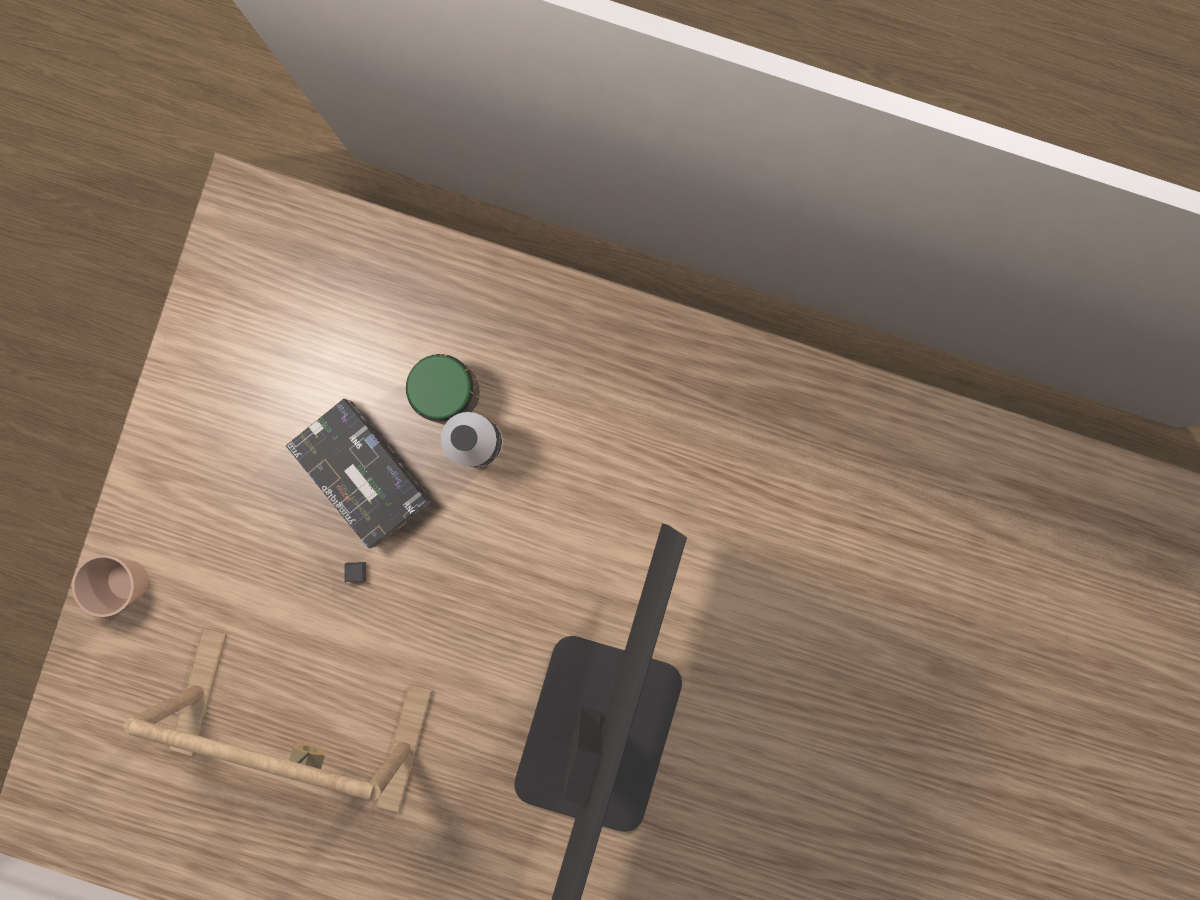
the jar near (441, 388) distance from viewpoint (m)	1.6
measured depth of the box near (359, 473) (m)	1.7
depth of the bottle near (471, 440) (m)	1.6
distance the surface at (582, 306) to the jar near (441, 388) (m)	0.2
spatial distance the box near (359, 473) to the bottle near (471, 440) (m)	0.2
